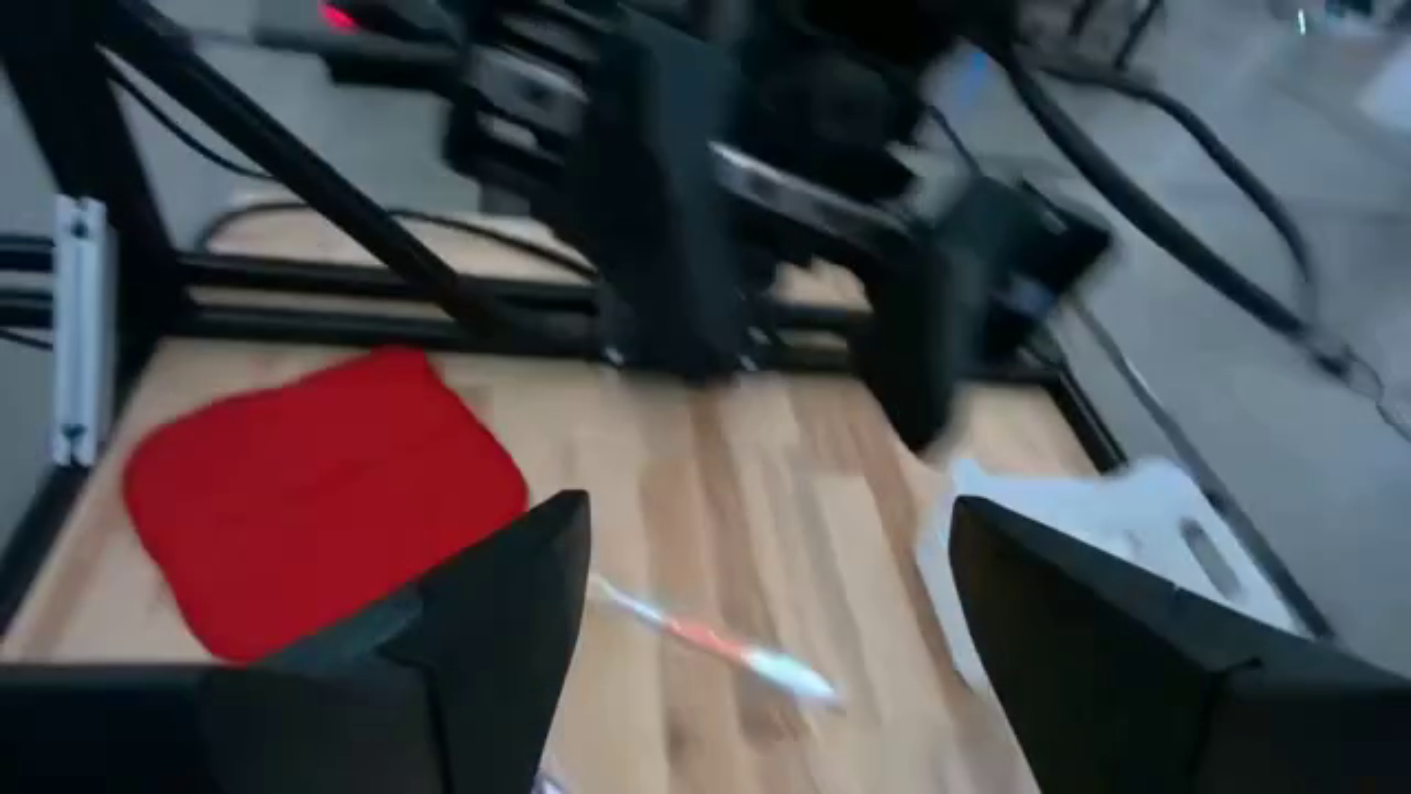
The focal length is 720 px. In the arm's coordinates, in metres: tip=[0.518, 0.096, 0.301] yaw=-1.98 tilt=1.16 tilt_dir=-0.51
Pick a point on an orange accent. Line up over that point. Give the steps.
Orange accent: at (722, 642)
Where the gripper would land: below the image
Offset right in the image ≈ 0.066 m
Offset up in the image ≈ 0.135 m
Image right, in the arm's axes = (cos(yaw), sin(yaw)) = (cos(-1.98), sin(-1.98)) = (-0.398, -0.917)
Image up, in the arm's axes = (-sin(yaw), cos(yaw)) = (0.917, -0.398)
Move = offset right * image right + offset up * image up = 0.066 * (-0.398, -0.917) + 0.135 * (0.917, -0.398) = (0.098, -0.114) m
New position = tip + move = (0.518, 0.096) + (0.098, -0.114) = (0.616, -0.018) m
Distance to move = sqrt(0.098^2 + (-0.114)^2) = 0.150 m
Lined up already (within 0.02 m)? 0.150 >= 0.02, so no
